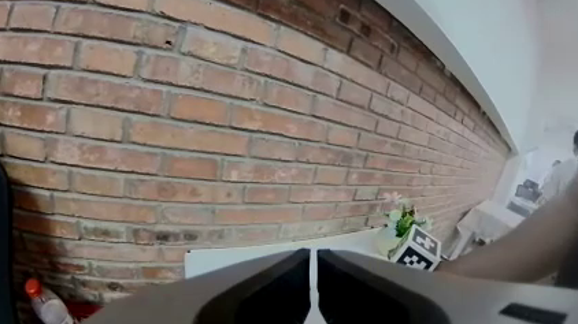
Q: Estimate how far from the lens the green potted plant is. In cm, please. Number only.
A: 57.8
